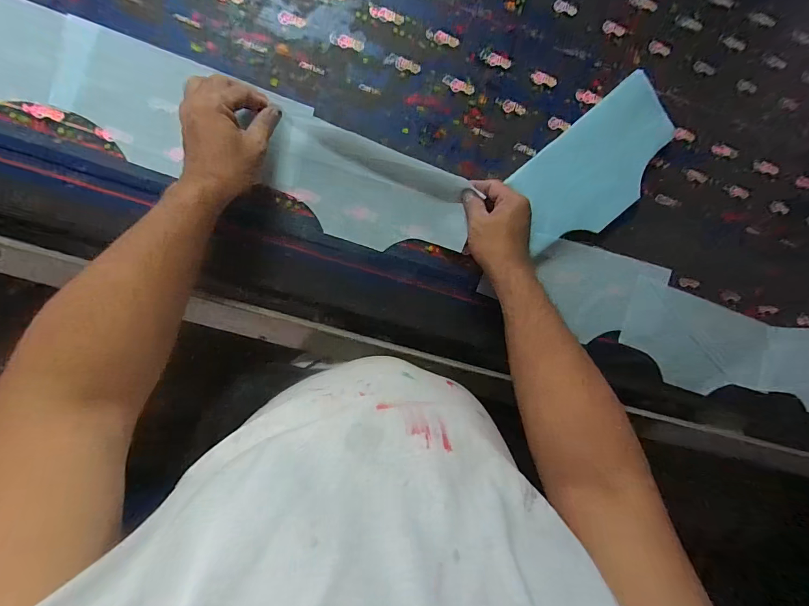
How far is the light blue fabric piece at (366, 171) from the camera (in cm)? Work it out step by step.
Endpoints: (266, 155), (466, 235)
Actual size ~ 27.8 cm
Apparent size = sqrt((466 - 266)**2 + (235 - 155)**2) = 215 px
Focal length ~ 390 px
Distance = focal length * actual size / apparent size = 390 * 27.8 / 215 = 50.4 cm
